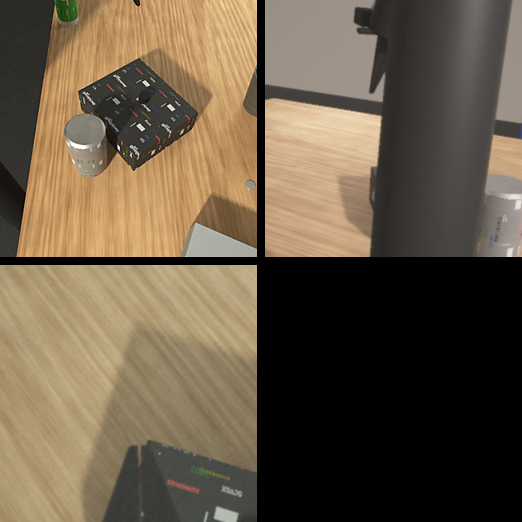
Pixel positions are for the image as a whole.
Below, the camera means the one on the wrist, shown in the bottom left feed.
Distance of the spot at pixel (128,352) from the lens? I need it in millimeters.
297 mm from the camera.

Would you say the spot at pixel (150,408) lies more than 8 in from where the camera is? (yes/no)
Yes

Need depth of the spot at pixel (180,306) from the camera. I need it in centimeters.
Its depth is about 30.3 cm.

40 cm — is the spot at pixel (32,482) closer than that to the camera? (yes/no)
Yes

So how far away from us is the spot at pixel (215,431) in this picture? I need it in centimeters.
About 28.2 cm from the camera.

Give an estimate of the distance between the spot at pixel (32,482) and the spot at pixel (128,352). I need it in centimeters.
I'd say 15.0 cm.

